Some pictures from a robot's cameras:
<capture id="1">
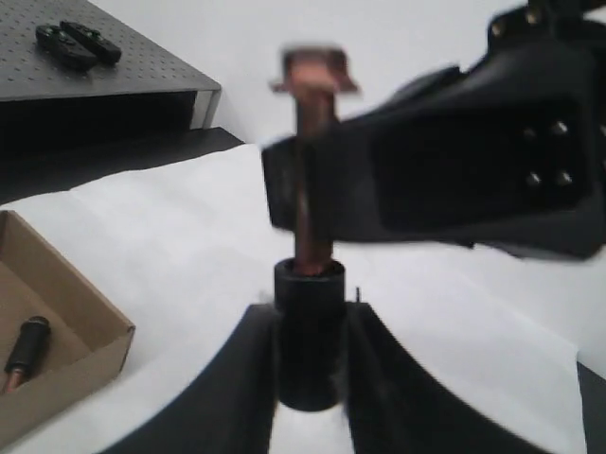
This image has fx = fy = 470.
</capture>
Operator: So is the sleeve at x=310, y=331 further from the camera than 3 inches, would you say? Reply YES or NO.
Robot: YES
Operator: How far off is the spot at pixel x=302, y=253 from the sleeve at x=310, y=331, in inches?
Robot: 0.7 inches
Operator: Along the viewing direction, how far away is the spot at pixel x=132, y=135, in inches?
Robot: 25.6 inches
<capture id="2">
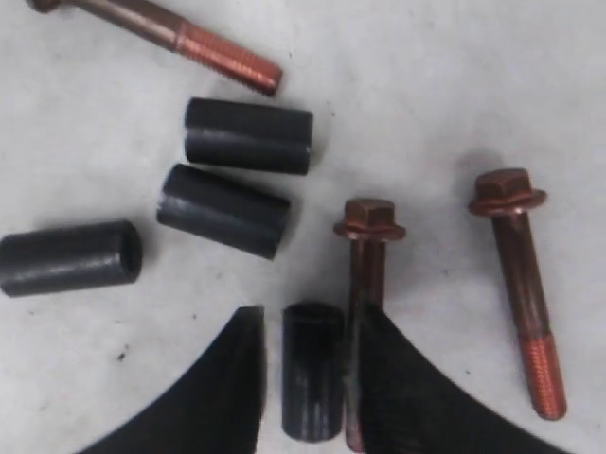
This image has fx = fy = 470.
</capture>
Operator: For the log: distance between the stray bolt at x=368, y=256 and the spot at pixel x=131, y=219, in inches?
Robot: 2.7 inches
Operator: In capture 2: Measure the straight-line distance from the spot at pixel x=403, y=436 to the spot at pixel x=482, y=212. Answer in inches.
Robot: 3.1 inches
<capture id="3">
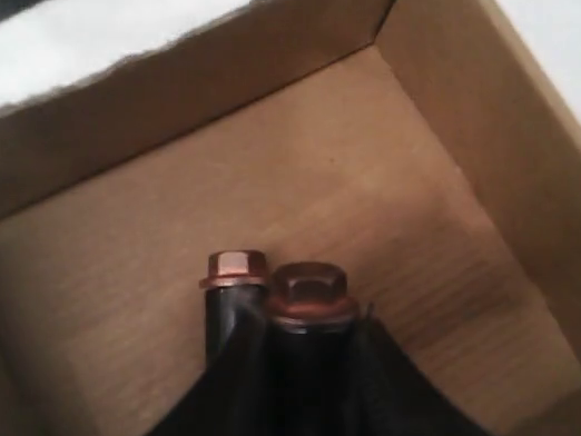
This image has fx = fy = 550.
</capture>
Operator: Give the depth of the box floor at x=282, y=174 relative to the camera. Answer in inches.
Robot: 6.7 inches
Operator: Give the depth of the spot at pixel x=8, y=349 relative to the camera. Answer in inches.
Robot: 6.0 inches
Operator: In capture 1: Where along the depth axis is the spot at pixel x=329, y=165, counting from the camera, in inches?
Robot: 4.3 inches
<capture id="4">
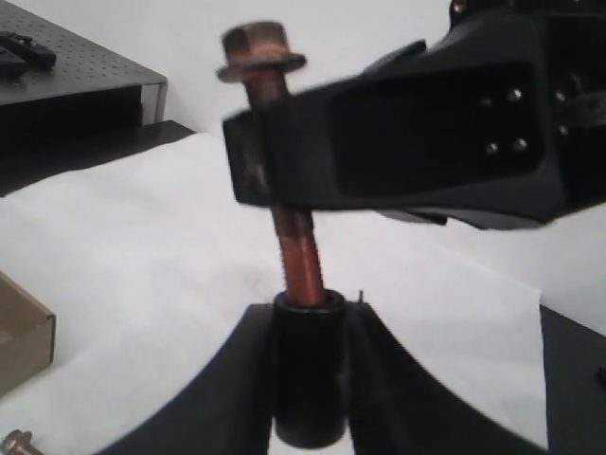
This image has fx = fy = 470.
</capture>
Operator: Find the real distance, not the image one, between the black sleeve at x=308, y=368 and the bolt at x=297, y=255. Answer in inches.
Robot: 1.0 inches
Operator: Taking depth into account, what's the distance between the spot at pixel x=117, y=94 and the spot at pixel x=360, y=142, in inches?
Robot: 26.3 inches
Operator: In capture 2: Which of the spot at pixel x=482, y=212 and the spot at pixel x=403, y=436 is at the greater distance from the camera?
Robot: the spot at pixel x=482, y=212
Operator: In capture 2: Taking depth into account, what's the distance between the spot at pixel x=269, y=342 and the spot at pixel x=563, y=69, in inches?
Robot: 4.7 inches
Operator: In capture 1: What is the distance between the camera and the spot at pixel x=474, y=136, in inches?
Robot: 4.3 inches
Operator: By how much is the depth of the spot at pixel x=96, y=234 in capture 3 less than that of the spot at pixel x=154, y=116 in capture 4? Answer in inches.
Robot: 24.7 inches
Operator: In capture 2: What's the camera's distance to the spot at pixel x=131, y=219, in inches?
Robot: 5.4 inches
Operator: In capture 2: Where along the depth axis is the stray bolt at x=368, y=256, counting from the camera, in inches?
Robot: 5.1 inches
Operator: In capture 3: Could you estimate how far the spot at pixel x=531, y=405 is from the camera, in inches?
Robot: 6.5 inches
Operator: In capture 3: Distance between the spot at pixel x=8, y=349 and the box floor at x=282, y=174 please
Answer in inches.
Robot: 3.5 inches
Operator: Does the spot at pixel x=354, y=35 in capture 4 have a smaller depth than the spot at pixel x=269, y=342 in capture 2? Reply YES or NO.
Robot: NO
